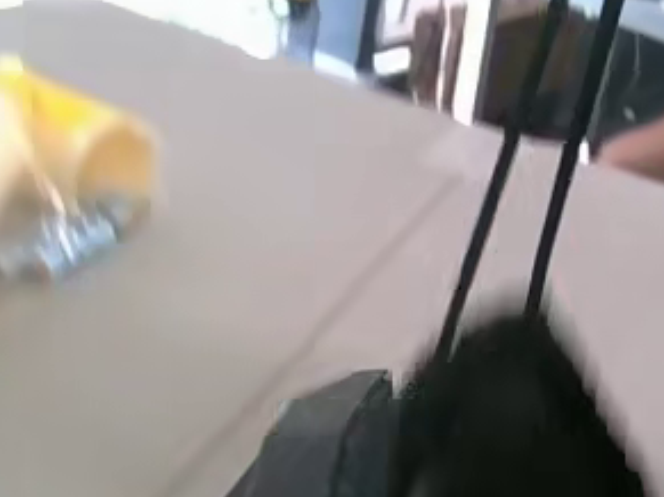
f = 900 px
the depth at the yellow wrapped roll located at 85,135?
~444 millimetres
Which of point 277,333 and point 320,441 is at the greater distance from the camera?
Point 277,333
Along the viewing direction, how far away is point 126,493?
~321 millimetres
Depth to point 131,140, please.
~463 millimetres
